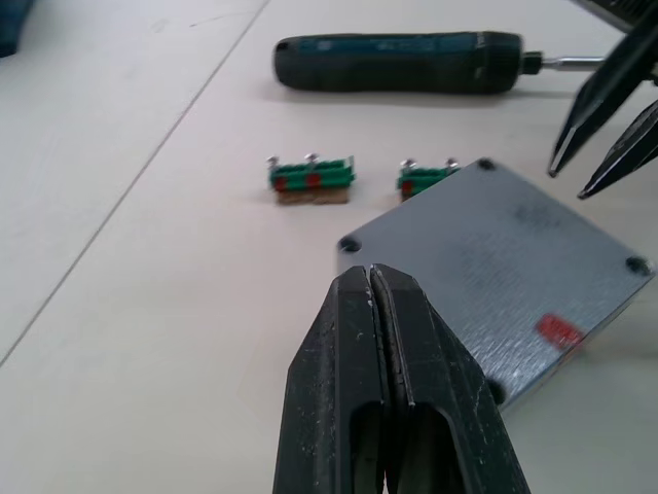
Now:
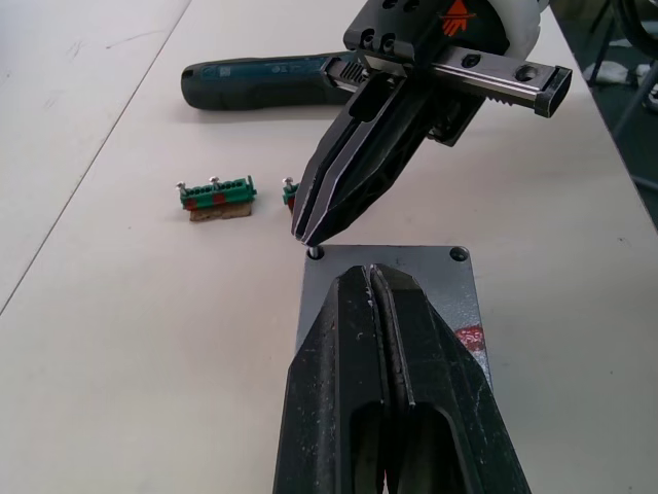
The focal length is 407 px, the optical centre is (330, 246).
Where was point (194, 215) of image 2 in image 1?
[282, 197]
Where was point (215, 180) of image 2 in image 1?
[312, 158]
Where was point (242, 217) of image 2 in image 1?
[336, 204]
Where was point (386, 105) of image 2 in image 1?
moved
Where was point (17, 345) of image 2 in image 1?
[74, 323]
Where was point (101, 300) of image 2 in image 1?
[170, 282]
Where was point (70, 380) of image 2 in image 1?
[129, 372]
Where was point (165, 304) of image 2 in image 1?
[244, 294]
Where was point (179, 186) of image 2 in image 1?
[270, 161]
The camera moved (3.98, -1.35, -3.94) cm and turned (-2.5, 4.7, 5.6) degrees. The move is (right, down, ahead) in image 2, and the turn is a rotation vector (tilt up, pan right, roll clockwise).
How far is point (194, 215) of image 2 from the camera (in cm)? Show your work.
Match in image 1: (282, 197)
Lens distortion: small
Corrected for the turn = (282, 197) rotated by (2.5, -4.7, -5.6) degrees = (242, 185)
Disparity in x = 242 − 194 = 48 px
Pixels from centre = 242 − 330 = -88 px
Depth = (focal length × move right − pixels from centre × move ahead) ÷ disparity = (407 × 3.98 − (-88) × (-3.94)) ÷ 48 = (1619.86 − 346.72) ÷ 48 = 1273.14 ÷ 48 = 26.5 cm
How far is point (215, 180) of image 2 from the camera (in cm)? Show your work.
Match in image 1: (312, 158)
Lens distortion: small
Corrected for the turn = (312, 158) rotated by (2.5, -4.7, -5.6) degrees = (268, 142)
Disparity in x = 268 − 215 = 53 px
Pixels from centre = 268 − 330 = -62 px
Depth = (focal length × move right − pixels from centre × move ahead) ÷ disparity = (407 × 3.98 − (-62) × (-3.94)) ÷ 53 = (1619.86 − 244.28) ÷ 53 = 1375.58 ÷ 53 = 26.0 cm
